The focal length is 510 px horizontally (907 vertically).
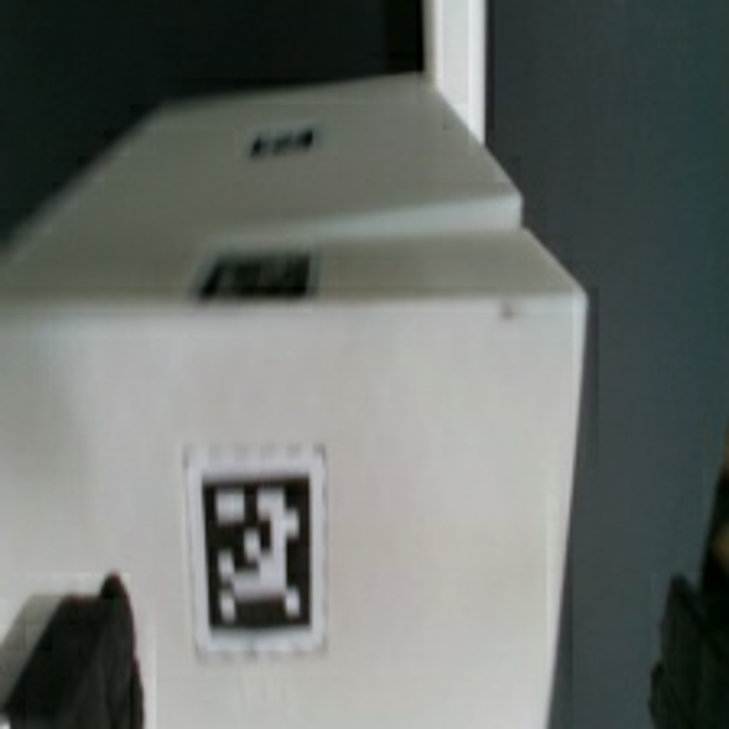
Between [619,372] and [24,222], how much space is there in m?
0.309

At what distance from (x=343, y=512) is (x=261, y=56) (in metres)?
0.173

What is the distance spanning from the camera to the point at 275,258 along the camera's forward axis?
0.104 metres

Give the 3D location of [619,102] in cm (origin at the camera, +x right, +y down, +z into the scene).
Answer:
(12.2, -7.0, 25.2)

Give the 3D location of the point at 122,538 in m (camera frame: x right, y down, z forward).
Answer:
(-0.046, 0.019, 0.096)

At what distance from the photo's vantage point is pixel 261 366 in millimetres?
91

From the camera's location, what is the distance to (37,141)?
0.238m

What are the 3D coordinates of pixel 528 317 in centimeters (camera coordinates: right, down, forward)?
(2.9, -0.4, 9.2)

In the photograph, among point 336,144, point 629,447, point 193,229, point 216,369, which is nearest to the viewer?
point 216,369

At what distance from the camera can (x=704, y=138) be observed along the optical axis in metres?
0.259

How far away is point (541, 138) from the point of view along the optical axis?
0.253 metres

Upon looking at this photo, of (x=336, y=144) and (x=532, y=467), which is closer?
(x=532, y=467)

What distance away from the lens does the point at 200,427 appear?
92mm

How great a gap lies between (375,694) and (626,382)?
232mm

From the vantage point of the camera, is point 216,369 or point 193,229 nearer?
point 216,369

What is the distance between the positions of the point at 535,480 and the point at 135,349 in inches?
2.92

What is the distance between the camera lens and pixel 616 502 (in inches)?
12.02

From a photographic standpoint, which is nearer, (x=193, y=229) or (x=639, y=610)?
(x=193, y=229)

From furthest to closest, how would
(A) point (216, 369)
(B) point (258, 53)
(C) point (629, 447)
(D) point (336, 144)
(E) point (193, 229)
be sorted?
(C) point (629, 447)
(B) point (258, 53)
(D) point (336, 144)
(E) point (193, 229)
(A) point (216, 369)

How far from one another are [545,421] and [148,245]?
85 mm

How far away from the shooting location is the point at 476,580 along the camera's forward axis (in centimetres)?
10.3

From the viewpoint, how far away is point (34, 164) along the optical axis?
0.240 m

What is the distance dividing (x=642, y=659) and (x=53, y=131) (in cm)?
37.8
